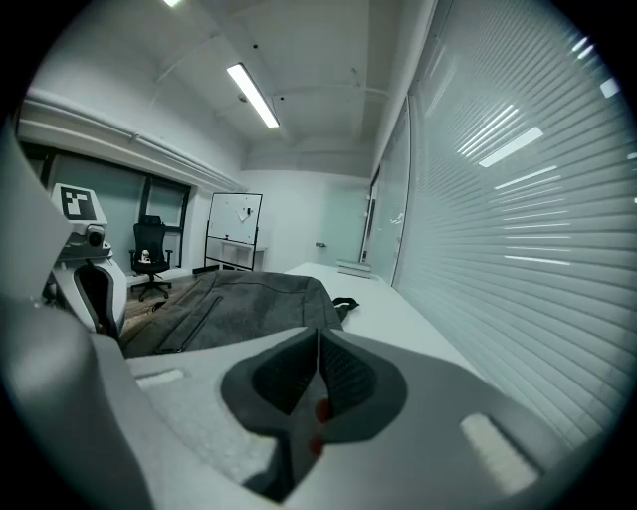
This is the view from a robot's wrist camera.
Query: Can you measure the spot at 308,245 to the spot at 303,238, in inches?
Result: Just about 7.3in.
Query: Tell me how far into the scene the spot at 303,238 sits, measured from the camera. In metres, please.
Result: 3.204m from the camera.
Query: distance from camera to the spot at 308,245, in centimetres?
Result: Estimated at 319.5cm.
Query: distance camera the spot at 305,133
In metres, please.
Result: The spot at 305,133 sits about 2.973m away.
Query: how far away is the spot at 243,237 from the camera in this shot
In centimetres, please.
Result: 265.8cm, roughly.
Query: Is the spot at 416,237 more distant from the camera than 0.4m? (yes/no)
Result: Yes.
